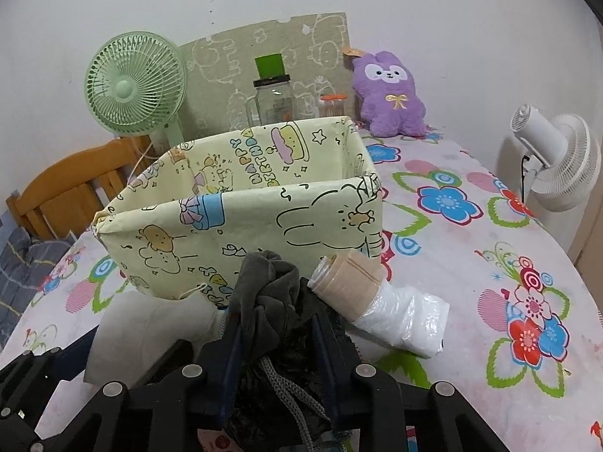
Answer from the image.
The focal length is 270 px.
### How much distance separates the camera from the grey cloth near (264, 297) in centimetres? Leave out the unit.
11.7

### Find the true width of the grey cloth near (264, 297). I need it in centimetres. Leave out the unit.
3.3

### What is the true 3D distance from the pale yellow cartoon-print box near (295, 190) to the purple plush near (393, 109) in centimetres? Leave out the unit.
42.4

### How far off is the grey cloth near (264, 297) from the green fan near (135, 84) in centimetres? Leave out the unit.
45.0

